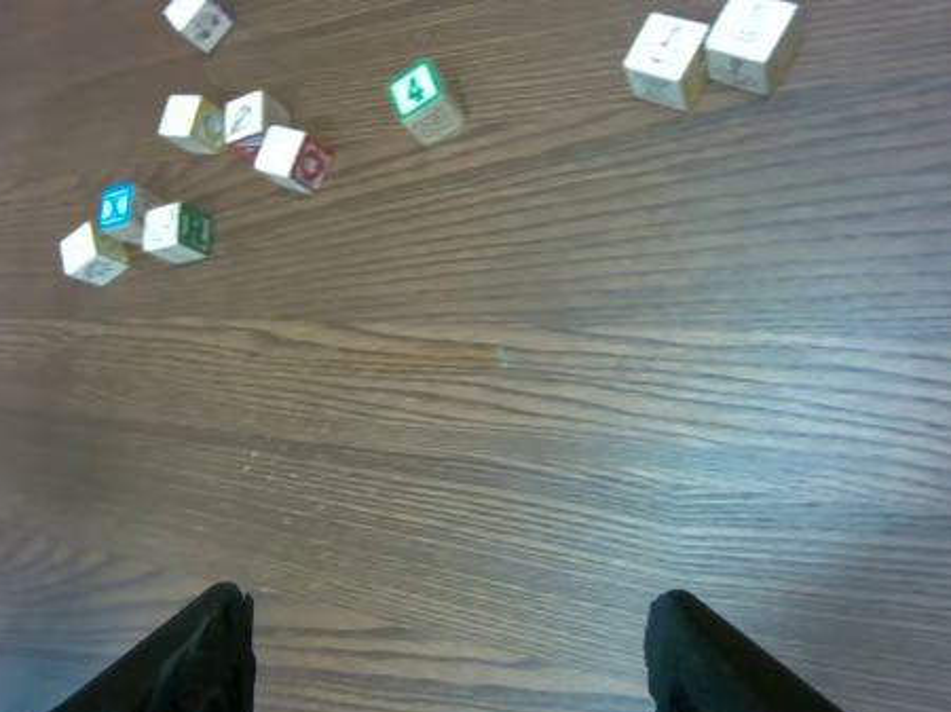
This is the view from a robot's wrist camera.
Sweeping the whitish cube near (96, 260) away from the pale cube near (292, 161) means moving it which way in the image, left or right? left
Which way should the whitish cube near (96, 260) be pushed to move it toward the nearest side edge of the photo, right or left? left
